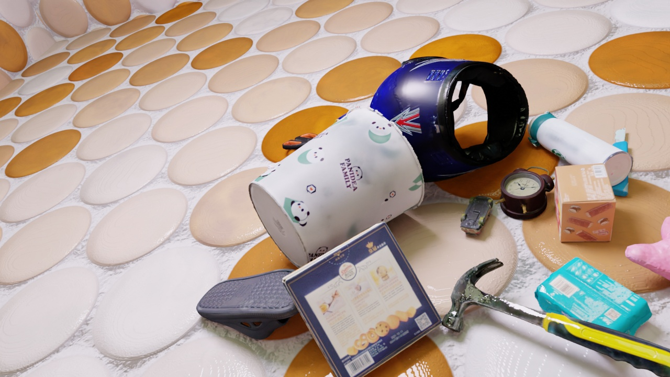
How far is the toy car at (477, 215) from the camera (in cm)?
89.0
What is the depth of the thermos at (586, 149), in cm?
92.7
